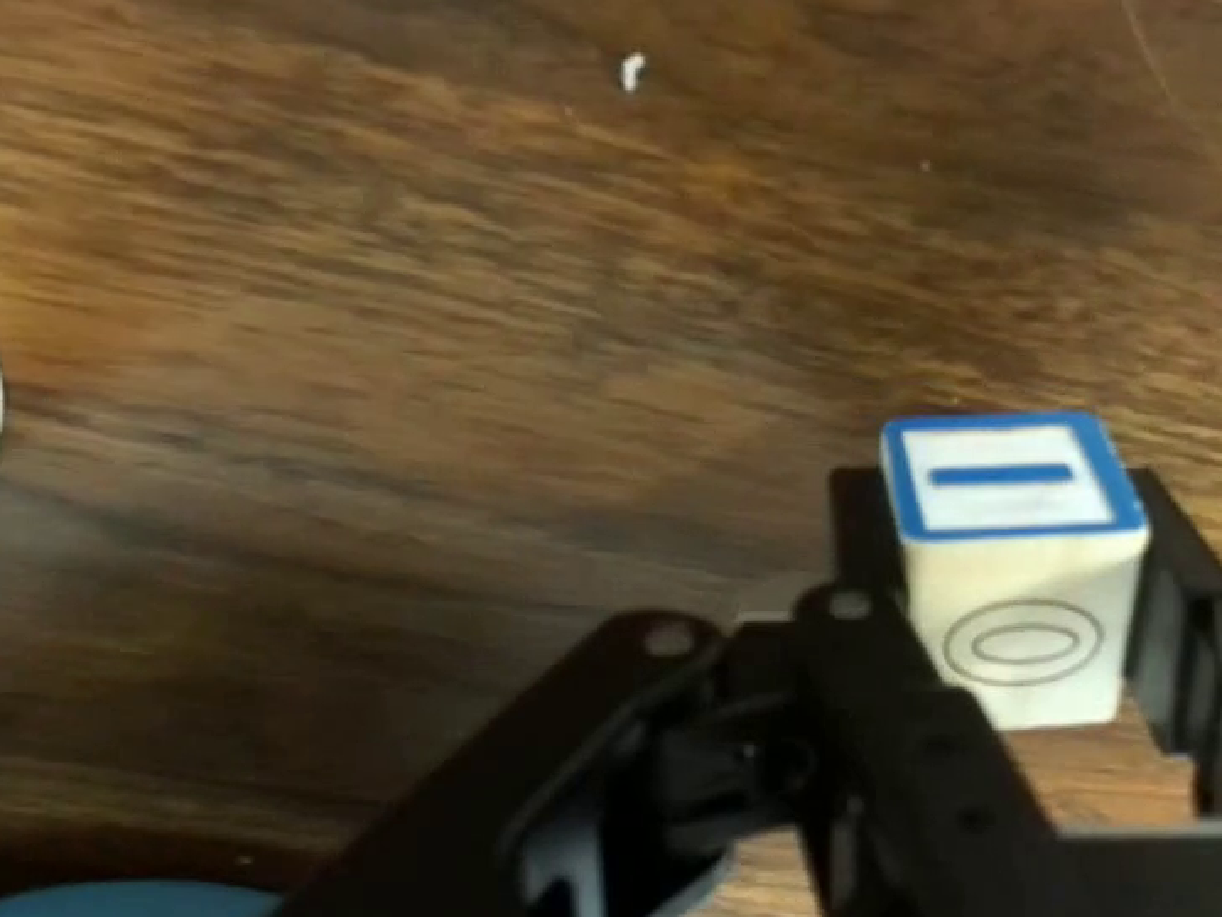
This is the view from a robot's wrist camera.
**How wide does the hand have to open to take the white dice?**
I'd say 2.8 cm.

